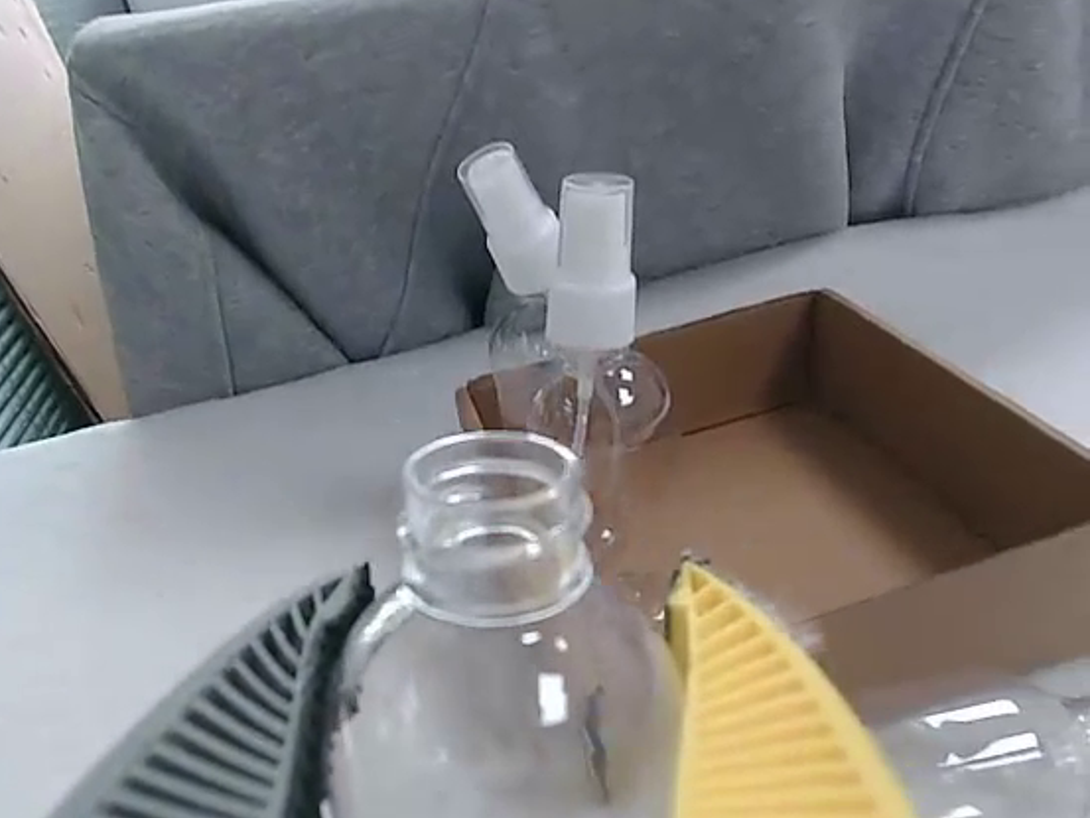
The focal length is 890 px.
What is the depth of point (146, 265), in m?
0.42
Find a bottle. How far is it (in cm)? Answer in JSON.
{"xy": [523, 229], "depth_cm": 25.8}
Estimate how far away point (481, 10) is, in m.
0.33
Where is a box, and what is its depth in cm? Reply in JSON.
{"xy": [838, 466], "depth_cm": 33.6}
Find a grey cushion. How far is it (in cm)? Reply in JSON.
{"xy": [785, 87], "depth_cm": 37.1}
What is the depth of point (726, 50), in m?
0.35
